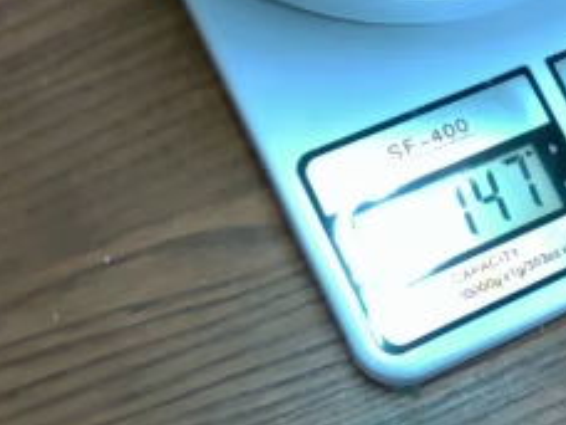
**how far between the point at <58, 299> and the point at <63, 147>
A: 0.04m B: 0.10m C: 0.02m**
A: 0.04m

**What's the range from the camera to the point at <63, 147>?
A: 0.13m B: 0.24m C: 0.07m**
B: 0.24m

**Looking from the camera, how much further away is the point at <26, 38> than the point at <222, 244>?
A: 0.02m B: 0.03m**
B: 0.03m

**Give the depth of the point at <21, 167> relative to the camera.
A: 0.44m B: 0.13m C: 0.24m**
C: 0.24m

